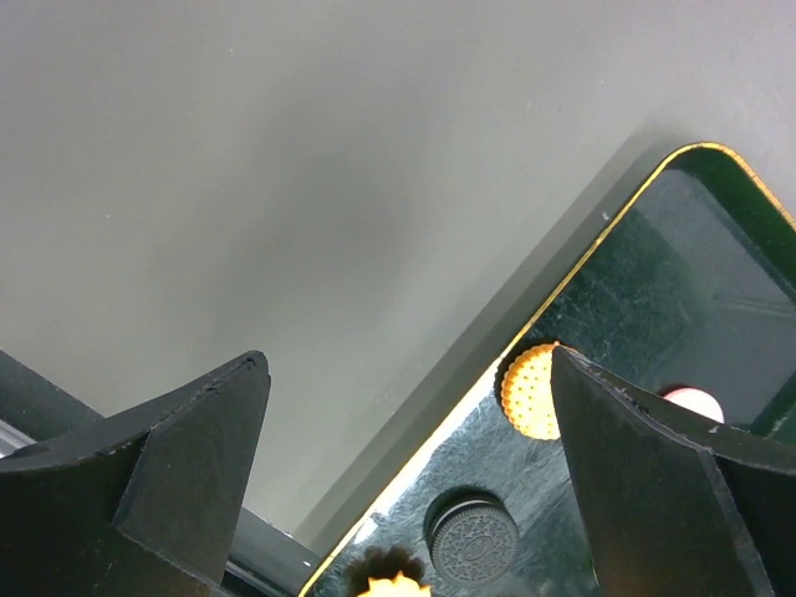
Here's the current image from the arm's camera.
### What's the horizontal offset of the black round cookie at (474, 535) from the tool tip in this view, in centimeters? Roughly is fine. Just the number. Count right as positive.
3

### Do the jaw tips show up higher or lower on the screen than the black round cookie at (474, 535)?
higher

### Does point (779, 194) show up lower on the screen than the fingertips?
no

